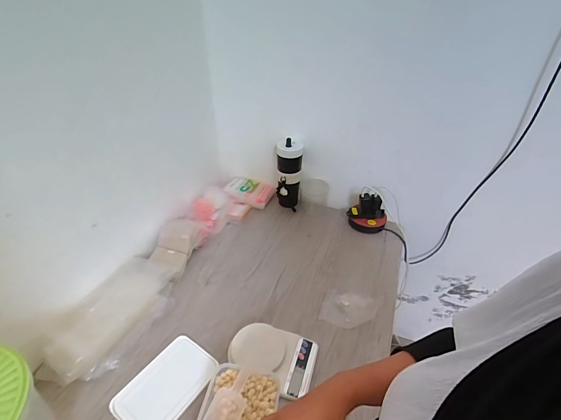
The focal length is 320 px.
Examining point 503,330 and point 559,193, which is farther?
point 559,193

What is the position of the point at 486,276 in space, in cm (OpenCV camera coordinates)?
(71.8, 23.1, 109.7)

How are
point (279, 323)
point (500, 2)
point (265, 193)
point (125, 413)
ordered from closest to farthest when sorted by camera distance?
point (500, 2) → point (125, 413) → point (279, 323) → point (265, 193)

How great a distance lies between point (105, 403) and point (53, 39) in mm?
911

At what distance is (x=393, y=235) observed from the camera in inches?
39.63

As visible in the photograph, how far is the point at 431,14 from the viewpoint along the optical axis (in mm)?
445

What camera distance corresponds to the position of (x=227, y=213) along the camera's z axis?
1043 millimetres

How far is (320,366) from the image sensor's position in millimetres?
669

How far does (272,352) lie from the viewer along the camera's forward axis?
0.679 m

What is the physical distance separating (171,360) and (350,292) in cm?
46.1

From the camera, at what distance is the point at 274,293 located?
2.715 ft

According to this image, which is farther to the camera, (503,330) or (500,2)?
(500,2)

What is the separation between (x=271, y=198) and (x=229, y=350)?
57.3cm

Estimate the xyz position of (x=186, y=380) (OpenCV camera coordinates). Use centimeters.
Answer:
(-19.5, 35.5, 65.5)

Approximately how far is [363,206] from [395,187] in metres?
0.190

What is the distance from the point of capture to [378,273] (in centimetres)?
90.3

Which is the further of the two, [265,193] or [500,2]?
[265,193]

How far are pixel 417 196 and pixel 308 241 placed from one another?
0.457m

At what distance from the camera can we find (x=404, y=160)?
102.9 cm

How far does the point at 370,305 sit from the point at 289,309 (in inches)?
7.96

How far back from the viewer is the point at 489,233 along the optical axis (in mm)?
1001

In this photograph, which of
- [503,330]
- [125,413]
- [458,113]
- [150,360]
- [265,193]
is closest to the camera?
[503,330]

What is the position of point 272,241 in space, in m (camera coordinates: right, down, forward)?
(-0.023, 0.099, 0.975)
